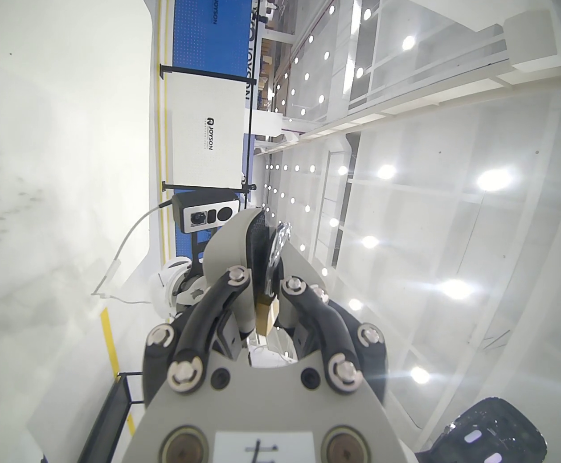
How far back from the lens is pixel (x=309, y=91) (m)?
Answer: 6.27 m
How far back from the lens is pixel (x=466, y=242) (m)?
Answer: 3.86 m
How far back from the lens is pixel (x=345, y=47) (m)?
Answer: 4.82 m
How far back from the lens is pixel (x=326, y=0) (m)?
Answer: 5.06 m
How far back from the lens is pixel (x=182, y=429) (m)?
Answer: 0.05 m
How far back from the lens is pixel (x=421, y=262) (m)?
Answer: 4.36 m
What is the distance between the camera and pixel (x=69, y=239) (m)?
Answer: 0.26 m
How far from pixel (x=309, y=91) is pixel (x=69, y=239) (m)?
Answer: 7.41 m
